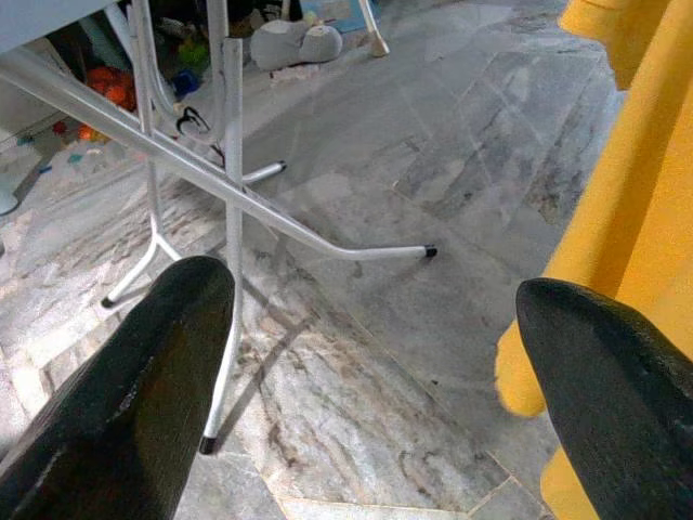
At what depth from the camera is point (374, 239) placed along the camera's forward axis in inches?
40.57

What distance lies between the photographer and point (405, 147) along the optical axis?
1221 mm

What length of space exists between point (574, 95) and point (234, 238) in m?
1.072

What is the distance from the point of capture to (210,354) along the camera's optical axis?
87 millimetres

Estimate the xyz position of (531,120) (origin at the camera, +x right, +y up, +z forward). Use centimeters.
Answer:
(50.7, 38.6, 119.7)

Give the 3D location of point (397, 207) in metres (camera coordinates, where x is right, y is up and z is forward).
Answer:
(0.123, 0.131, 1.082)

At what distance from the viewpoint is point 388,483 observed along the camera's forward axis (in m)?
0.706

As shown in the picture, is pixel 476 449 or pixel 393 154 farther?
pixel 393 154

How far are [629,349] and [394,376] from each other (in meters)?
0.781

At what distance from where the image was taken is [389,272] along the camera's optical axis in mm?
966

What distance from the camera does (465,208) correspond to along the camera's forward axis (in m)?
1.038

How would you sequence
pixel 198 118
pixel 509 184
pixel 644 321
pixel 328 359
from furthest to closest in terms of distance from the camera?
pixel 509 184
pixel 328 359
pixel 198 118
pixel 644 321

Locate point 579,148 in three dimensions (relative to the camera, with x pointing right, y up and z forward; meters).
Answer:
(0.588, 0.282, 1.094)

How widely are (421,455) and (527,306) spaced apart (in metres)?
0.708

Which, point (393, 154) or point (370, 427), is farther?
point (393, 154)

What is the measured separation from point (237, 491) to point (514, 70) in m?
1.373

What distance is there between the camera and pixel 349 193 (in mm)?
1147

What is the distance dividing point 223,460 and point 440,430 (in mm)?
388

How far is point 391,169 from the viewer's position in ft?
3.861

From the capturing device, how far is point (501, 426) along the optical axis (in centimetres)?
73.1

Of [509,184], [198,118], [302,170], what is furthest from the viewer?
[302,170]

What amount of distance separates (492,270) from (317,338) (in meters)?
0.393

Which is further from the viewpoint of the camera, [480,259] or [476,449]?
[480,259]
